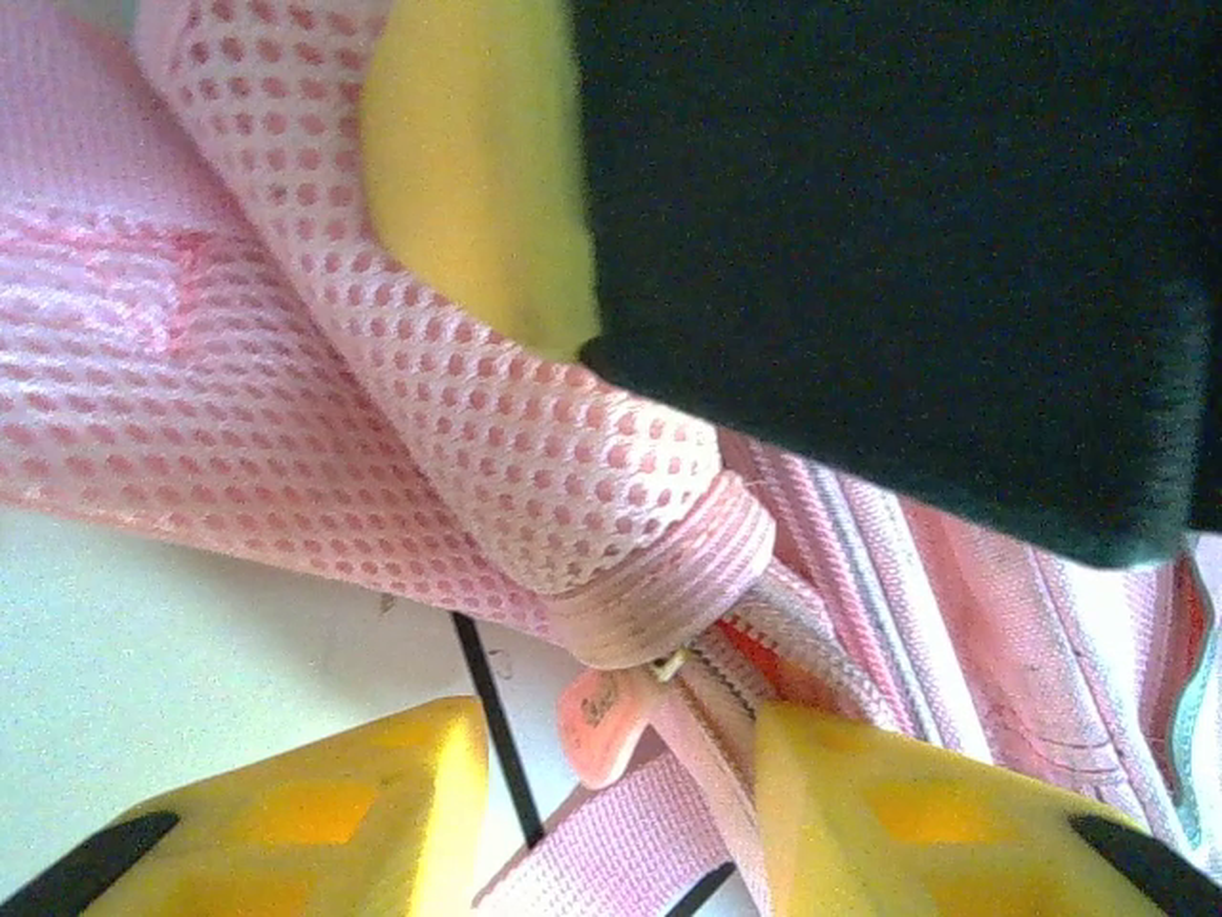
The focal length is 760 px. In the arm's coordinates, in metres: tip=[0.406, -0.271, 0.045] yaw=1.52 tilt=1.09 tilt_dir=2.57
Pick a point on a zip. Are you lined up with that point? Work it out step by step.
Zip: pixel (755, 639)
Going straight down, the gripper lands at: (618, 738)
Error right in the picture: about 0.005 m
Error up in the picture: about 0.011 m
Picture right, in the arm's axes = (cos(yaw), sin(yaw)) = (cos(1.52), sin(1.52)) = (0.051, 0.999)
Picture up, in the arm's axes = (-sin(yaw), cos(yaw)) = (-0.999, 0.051)
Move = error right * picture right + error up * picture up = 0.005 * (0.051, 0.999) + 0.011 * (-0.999, 0.051) = (-0.011, 0.006) m
New position = tip + move = (0.406, -0.271) + (-0.011, 0.006) = (0.395, -0.265) m
Length of the move = sqrt((-0.011)^2 + 0.006^2) = 0.013 m
Lined up (within 0.02 m)? 0.013 < 0.02, so yes
